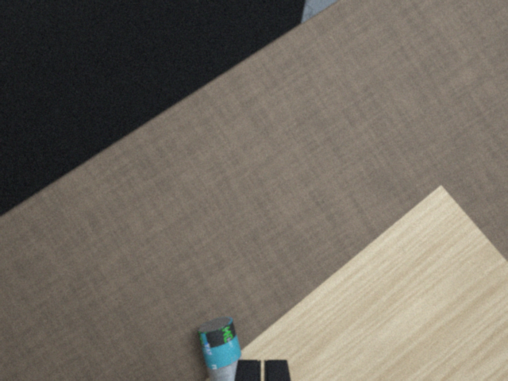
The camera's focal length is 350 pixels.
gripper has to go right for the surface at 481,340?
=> yep
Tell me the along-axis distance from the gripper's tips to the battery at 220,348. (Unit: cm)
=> Moving straight along its axis, the tool tip reaches the level of the battery at 220,348 after 8.6 cm.
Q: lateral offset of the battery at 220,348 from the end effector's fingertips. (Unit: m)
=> The off-center distance of the battery at 220,348 from the gripper centerline is 0.028 m to the left.
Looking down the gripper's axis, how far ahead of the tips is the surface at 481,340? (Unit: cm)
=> Measured along the approach axis, the fingertips are short of the surface at 481,340 by 10.6 cm.
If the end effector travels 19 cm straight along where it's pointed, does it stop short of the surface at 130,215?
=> nope
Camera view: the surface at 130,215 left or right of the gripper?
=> Relative to the end effector, the surface at 130,215 falls on the left.
